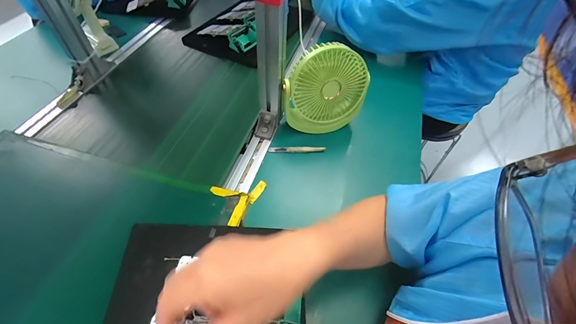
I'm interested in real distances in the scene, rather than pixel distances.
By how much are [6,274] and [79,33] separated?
0.491 meters

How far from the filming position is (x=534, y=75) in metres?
0.941

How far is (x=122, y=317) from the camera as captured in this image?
0.347m

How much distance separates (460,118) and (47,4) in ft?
3.618

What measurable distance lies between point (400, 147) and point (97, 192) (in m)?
0.937

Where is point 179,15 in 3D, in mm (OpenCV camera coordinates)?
(-339, -458, 881)

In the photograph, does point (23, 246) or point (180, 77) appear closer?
point (23, 246)

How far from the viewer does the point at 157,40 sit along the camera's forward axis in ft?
2.775

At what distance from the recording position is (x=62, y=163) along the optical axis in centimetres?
54.1

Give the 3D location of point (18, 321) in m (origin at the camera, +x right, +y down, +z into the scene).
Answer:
(-0.476, 0.282, 0.499)

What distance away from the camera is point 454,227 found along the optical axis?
0.272 m

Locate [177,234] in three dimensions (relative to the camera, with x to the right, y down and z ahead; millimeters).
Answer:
(-158, 103, 404)

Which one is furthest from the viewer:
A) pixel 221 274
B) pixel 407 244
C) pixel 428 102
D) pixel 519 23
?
pixel 428 102

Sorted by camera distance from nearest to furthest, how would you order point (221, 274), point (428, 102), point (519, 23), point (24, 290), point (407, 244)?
point (221, 274), point (407, 244), point (24, 290), point (519, 23), point (428, 102)

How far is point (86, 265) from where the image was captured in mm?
570

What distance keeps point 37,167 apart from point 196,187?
32.5 centimetres

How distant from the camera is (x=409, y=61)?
2.543ft

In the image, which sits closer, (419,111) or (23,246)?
(23,246)

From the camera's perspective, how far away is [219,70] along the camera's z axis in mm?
777

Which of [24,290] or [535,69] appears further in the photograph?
[535,69]

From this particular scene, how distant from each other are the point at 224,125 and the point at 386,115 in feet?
1.908

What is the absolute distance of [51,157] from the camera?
536 mm

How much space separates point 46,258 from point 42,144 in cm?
22.0
